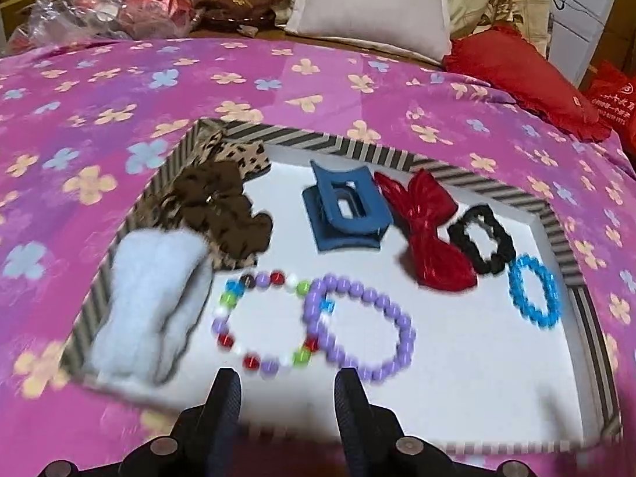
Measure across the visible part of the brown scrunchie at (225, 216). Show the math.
Real span ≈ 7.3 cm
Edge pixels: (178, 177), (268, 247)
Apparent span = √((268 − 178)² + (247 − 177)²) = 114 px
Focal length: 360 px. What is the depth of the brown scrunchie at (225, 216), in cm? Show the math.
Depth = focal length × real span ÷ apparent span = 360 × 7.3 ÷ 114 = 23.1 cm
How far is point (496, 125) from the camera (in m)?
0.44
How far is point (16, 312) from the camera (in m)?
0.19
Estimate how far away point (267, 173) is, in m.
0.28
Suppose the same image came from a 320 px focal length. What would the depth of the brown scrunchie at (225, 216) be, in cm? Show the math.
Depth = focal length × real span ÷ apparent span = 320 × 7.3 ÷ 114 = 20.5 cm
